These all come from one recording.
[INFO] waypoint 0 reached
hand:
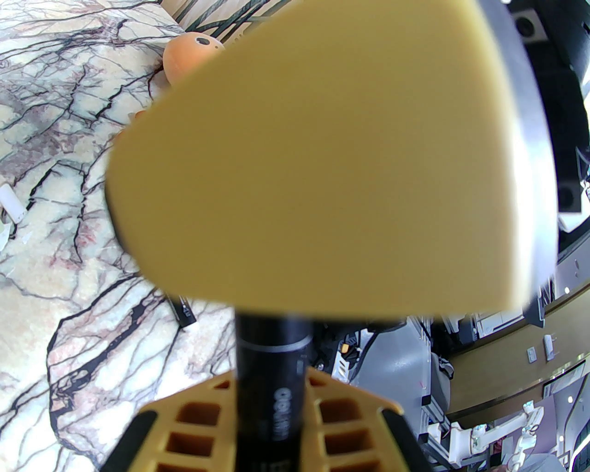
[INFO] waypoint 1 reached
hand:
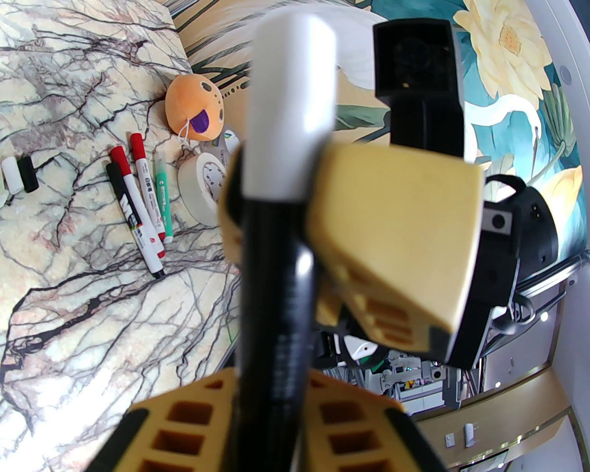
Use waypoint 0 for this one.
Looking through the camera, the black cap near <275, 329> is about 4.9 centimeters away.
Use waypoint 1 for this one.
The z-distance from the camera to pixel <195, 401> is 6.7 centimeters.
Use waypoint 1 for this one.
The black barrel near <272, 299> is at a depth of 5.0 centimeters.
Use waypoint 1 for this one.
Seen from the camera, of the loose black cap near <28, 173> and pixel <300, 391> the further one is the loose black cap near <28, 173>.
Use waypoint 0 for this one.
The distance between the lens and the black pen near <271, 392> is 5.0 centimeters.
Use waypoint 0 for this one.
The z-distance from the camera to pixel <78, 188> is 23.8 centimeters.
